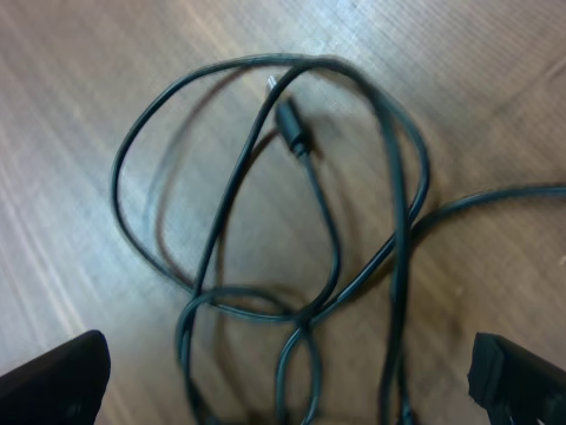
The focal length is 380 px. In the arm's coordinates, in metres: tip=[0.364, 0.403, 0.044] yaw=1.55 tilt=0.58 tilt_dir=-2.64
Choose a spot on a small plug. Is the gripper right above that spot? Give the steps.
Small plug: at (293, 129)
Spot straight below the gripper: (339, 312)
Error right in the picture ≈ -0.017 m
Error up in the picture ≈ 0.070 m
Picture right, in the arm's axes = (cos(yaw), sin(yaw)) = (cos(1.55), sin(1.55)) = (0.021, 1.000)
Picture up, in the arm's axes = (-sin(yaw), cos(yaw)) = (-1.000, 0.021)
Move = error right × picture right + error up × picture up = -0.017 × (0.021, 1.000) + 0.070 × (-1.000, 0.021) = (-0.070, -0.016) m
Target = tip + move = (0.364, 0.403) + (-0.070, -0.016) = (0.294, 0.387) m
Length of the move = √((-0.070)² + (-0.016)²) = 0.072 m
Lined up (within 0.02 m)? 0.072 ≥ 0.02, so no
